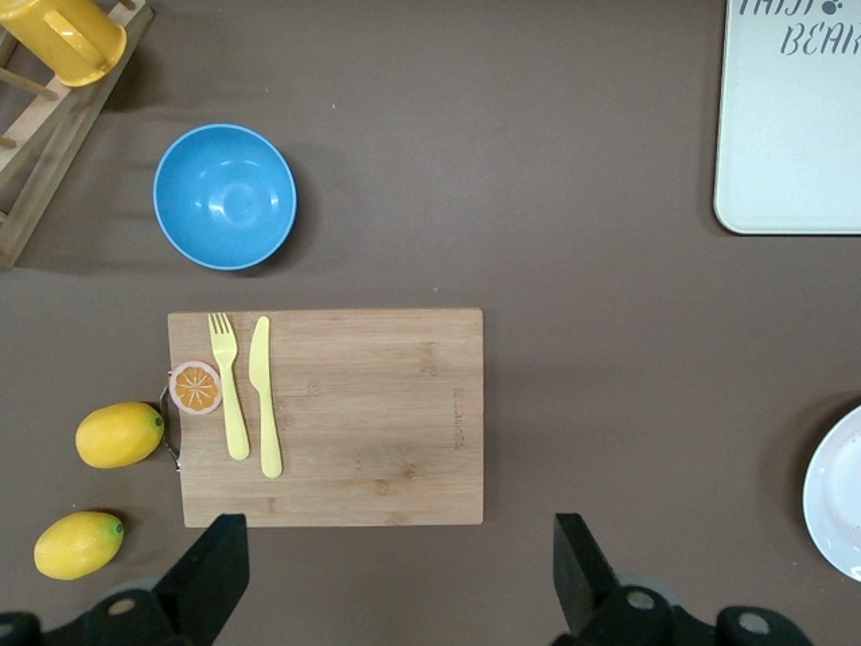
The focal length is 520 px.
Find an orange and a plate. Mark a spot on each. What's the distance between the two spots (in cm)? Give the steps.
Orange: at (195, 382), depth ≈ 54.9 cm
Plate: at (832, 483), depth ≈ 56.8 cm
Gap in the image plane ≈ 69.9 cm
Depth gap = 56.8 − 54.9 = 1.9 cm
Straight-line distance = √(gap in the image plane² + depth gap²) = √(69.9² + 1.9²) = 69.9 cm
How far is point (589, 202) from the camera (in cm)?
54.4
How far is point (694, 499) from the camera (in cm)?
58.2
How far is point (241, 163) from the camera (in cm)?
52.2
